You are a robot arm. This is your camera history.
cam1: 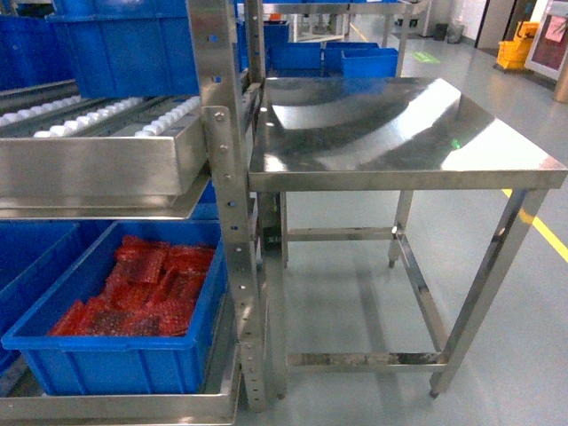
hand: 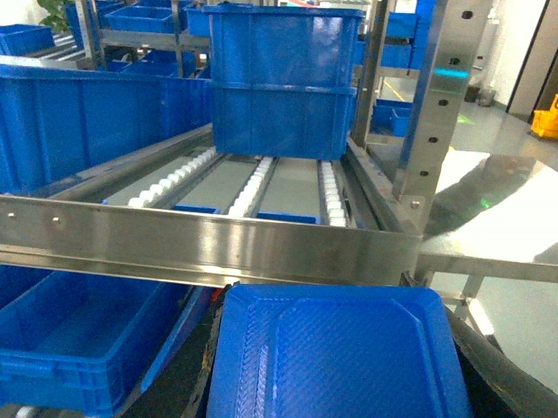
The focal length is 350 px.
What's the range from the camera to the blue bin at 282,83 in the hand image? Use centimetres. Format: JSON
{"estimate_cm": 82.3}
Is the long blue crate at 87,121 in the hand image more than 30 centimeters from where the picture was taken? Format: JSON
{"estimate": true}
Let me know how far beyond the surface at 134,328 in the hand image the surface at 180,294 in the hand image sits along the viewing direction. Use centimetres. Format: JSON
{"estimate_cm": 29.3}
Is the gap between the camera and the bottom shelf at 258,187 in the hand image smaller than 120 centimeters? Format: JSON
{"estimate": true}
